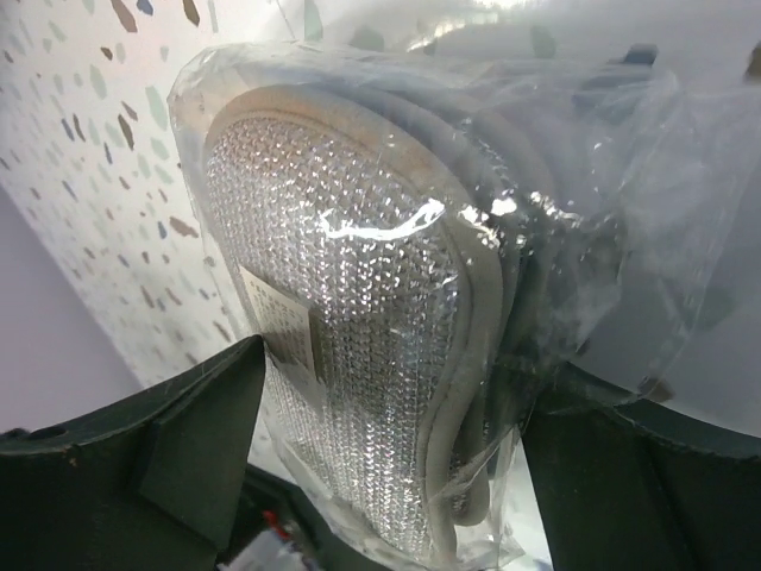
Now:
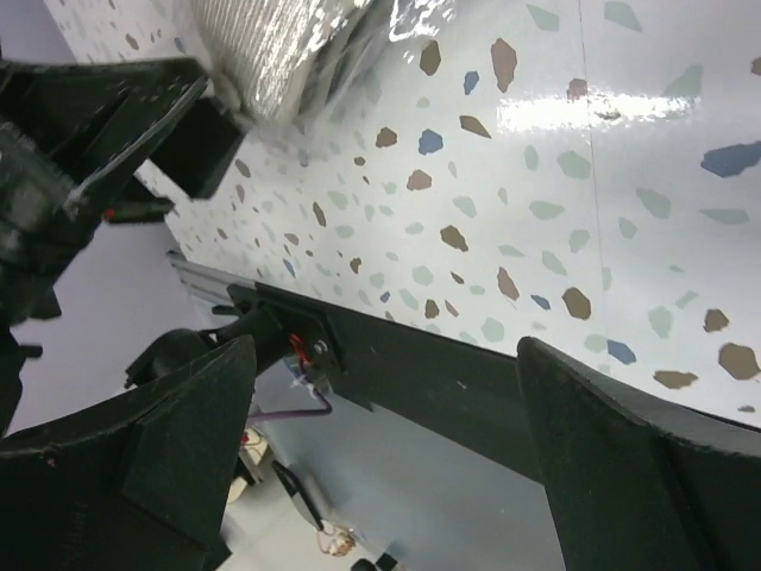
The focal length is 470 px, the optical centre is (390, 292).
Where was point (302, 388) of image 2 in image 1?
[291, 555]
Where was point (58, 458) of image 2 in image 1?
on the gripper
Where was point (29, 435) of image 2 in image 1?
on the gripper
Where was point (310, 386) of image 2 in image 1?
[296, 555]
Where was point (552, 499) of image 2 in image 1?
on the gripper
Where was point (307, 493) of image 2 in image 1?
out of view
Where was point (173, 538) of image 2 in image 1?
on the gripper
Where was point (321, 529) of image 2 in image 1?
out of view
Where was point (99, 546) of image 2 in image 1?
on the gripper
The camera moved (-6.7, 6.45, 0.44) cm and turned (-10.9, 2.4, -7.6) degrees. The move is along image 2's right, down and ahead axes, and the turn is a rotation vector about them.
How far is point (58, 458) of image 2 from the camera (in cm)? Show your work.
Match in image 1: it moves with the camera, so can't triangulate
Depth by eye ≈ 6.0 cm
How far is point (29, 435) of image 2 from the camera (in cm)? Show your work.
Match in image 1: it moves with the camera, so can't triangulate
Depth by eye ≈ 7.3 cm
